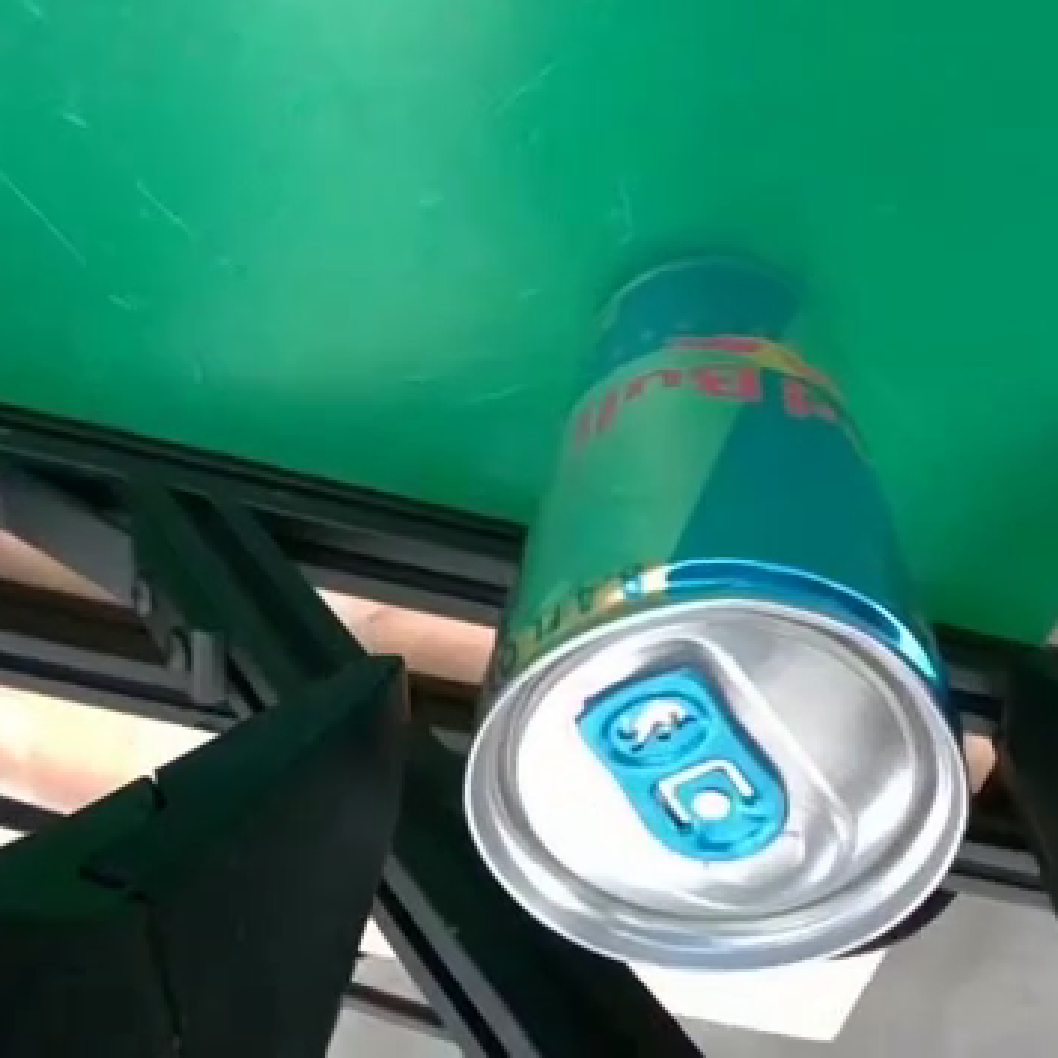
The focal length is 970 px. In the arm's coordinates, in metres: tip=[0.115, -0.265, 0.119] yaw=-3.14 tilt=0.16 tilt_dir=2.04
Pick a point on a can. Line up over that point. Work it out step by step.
Can: pixel (680, 725)
Going straight down, the gripper lands at: (693, 635)
Error right in the picture ~ -0.002 m
Error up in the picture ~ -0.013 m
Picture right, in the arm's axes = (cos(yaw), sin(yaw)) = (cos(-3.14), sin(-3.14)) = (-1.000, -0.002)
Picture up, in the arm's axes = (-sin(yaw), cos(yaw)) = (0.002, -1.000)
Move = error right * picture right + error up * picture up = -0.002 * (-1.000, -0.002) + (-0.013) * (0.002, -1.000) = (0.002, 0.013) m
Goal = tip + move = (0.115, -0.265) + (0.002, 0.013) = (0.117, -0.252) m
Distance to move = sqrt(0.002**2 + 0.013**2) = 0.013 m
Lined up before moving (within 0.02 m)? 0.013 < 0.02, so yes
